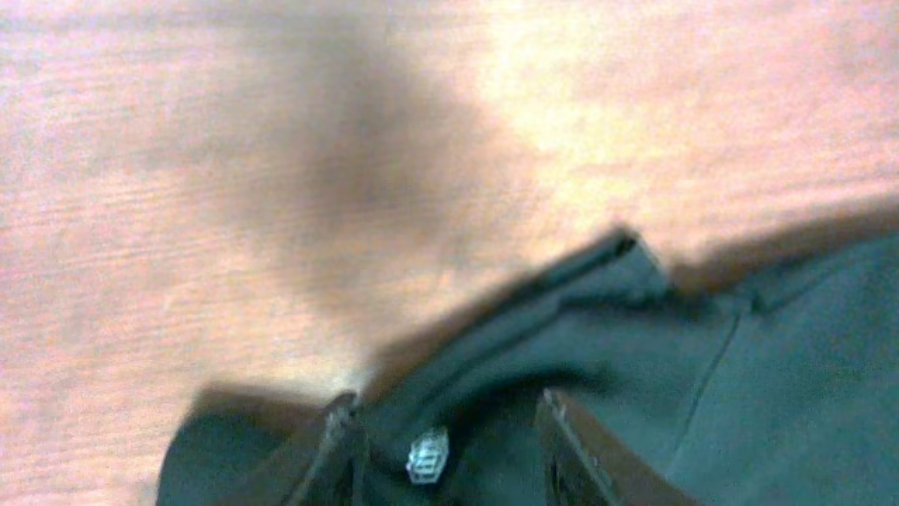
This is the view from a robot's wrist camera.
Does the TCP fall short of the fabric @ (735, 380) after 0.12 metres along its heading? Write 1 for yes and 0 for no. 0
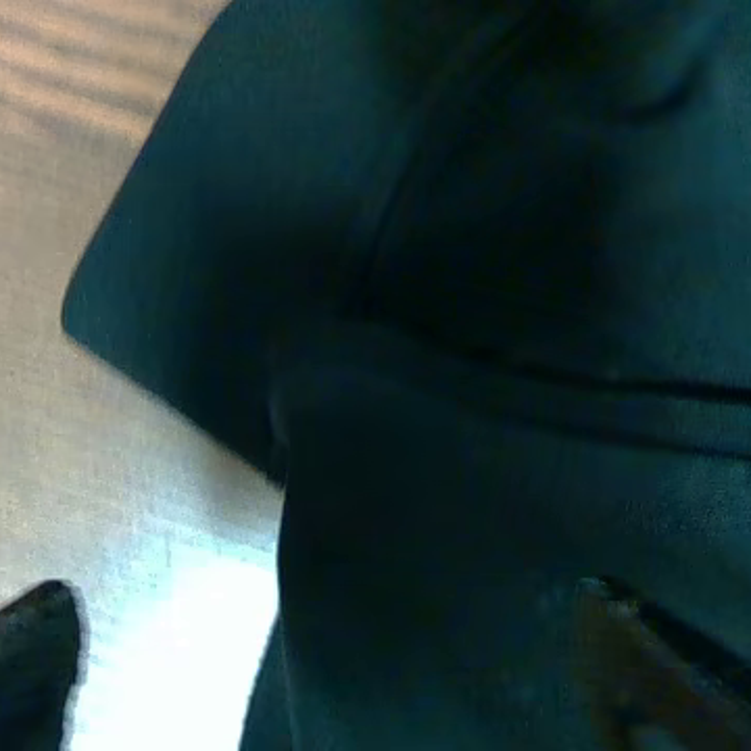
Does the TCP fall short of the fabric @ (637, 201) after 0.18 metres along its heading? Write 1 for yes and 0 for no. 0
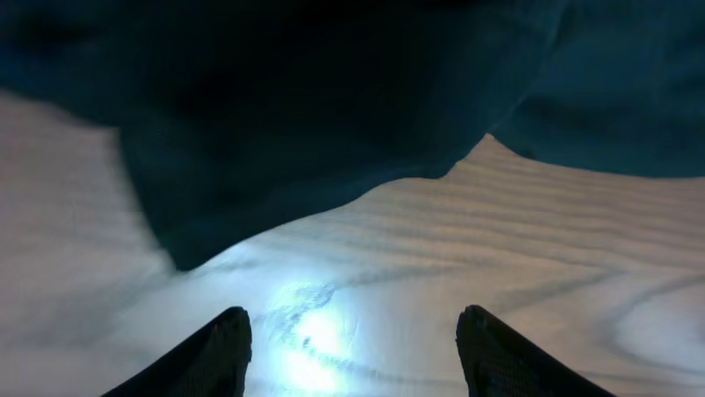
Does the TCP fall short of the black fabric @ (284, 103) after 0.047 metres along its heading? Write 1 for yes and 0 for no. 1
